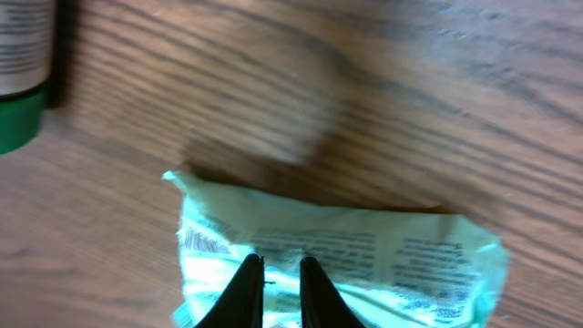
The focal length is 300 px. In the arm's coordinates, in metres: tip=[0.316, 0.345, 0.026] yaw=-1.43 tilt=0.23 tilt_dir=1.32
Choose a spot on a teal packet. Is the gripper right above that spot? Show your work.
Teal packet: pixel (415, 264)
Spot straight below the gripper: (294, 254)
Gap right in the picture ≈ 0.041 m
Gap up in the picture ≈ -0.002 m
Picture right, in the arm's axes = (cos(yaw), sin(yaw)) = (cos(-1.43), sin(-1.43)) = (0.140, -0.990)
Picture up, in the arm's axes = (-sin(yaw), cos(yaw)) = (0.990, 0.140)
Move = gap right × picture right + gap up × picture up = 0.041 × (0.140, -0.990) + (-0.002) × (0.990, 0.140) = (0.004, -0.041) m
Target = tip + move = (0.316, 0.345) + (0.004, -0.041) = (0.320, 0.304) m
Distance to move = √(0.004² + (-0.041)²) = 0.041 m
Lined up (within 0.02 m)? 0.041 ≥ 0.02, so no
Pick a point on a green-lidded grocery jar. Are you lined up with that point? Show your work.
Green-lidded grocery jar: pixel (27, 15)
Spot straight below the gripper: (294, 254)
Gap right in the picture ≈ -0.088 m
Gap up in the picture ≈ 0.078 m
Picture right, in the arm's axes = (cos(yaw), sin(yaw)) = (cos(-1.43), sin(-1.43)) = (0.140, -0.990)
Picture up, in the arm's axes = (-sin(yaw), cos(yaw)) = (0.990, 0.140)
Move = gap right × picture right + gap up × picture up = -0.088 × (0.140, -0.990) + 0.078 × (0.990, 0.140) = (0.065, 0.098) m
Target = tip + move = (0.316, 0.345) + (0.065, 0.098) = (0.381, 0.443) m
Distance to move = √(0.065² + 0.098²) = 0.118 m
Lined up (within 0.02 m)? 0.118 ≥ 0.02, so no
